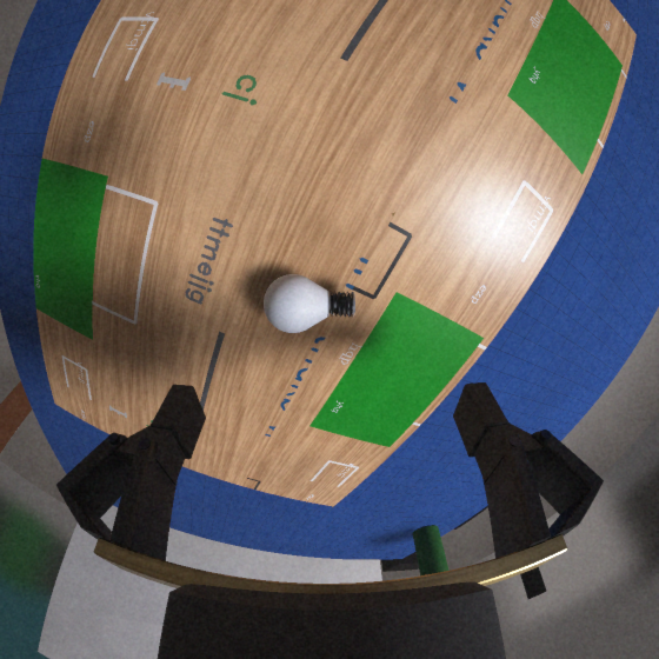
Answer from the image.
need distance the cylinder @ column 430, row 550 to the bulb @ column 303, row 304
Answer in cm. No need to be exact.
Just about 35 cm.
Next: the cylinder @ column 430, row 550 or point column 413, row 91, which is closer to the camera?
Point column 413, row 91 is the nearer one.
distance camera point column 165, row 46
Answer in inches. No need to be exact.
3 in from the camera.
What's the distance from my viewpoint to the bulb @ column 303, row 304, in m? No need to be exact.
Approximately 0.12 m.
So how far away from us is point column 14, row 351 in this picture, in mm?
Looks like 154 mm.
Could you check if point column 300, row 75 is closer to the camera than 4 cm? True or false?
false
